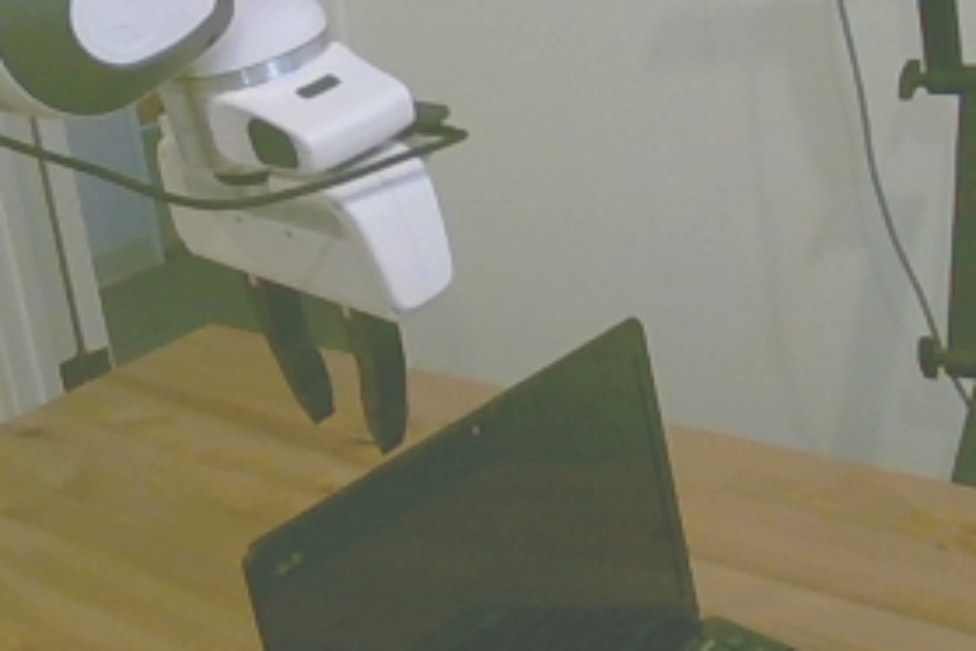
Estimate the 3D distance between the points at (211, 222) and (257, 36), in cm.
14.3
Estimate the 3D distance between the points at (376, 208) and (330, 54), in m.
0.088
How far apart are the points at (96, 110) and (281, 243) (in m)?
0.145
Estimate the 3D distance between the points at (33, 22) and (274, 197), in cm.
17.3
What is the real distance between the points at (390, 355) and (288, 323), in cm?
8.2
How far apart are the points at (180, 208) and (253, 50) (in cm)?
15.9
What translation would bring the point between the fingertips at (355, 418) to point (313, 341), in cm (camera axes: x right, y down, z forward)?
-2.4, -4.0, 1.5
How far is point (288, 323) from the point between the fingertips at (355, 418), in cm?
6.3
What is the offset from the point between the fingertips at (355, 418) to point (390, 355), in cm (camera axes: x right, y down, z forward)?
2.0, -4.2, -5.6
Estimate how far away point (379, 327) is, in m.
0.679
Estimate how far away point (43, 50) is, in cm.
54.5
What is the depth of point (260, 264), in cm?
71.1
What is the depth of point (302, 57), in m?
0.640
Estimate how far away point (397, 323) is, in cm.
68.7
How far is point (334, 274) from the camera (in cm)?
65.8
